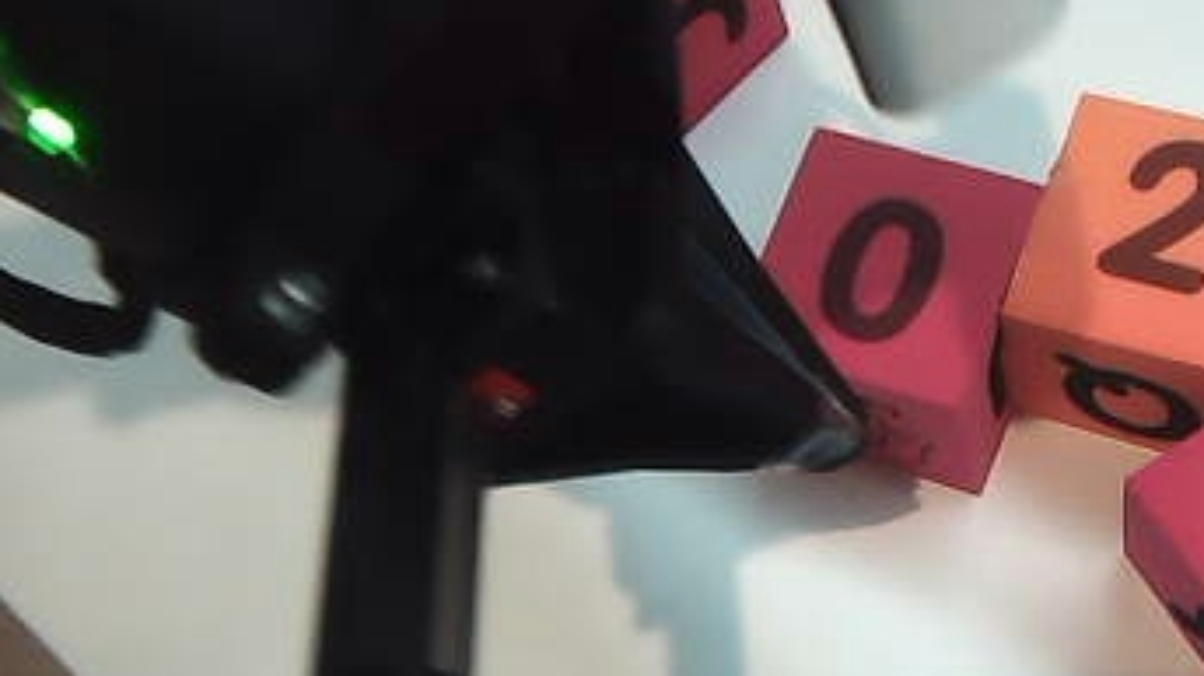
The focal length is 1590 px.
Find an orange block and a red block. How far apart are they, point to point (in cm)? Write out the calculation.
Orange block: pixel (1156, 281), depth ≈ 30.5 cm
Red block: pixel (894, 246), depth ≈ 32.1 cm
Difference across the image ≈ 5.0 cm
Depth difference = 32.1 − 30.5 = 1.6 cm
Distance = √(difference across the image² + depth difference²) = √(5.0² + 1.6²) = 5.2 cm
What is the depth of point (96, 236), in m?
0.20
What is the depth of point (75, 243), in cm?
41.9
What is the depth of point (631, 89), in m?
0.22
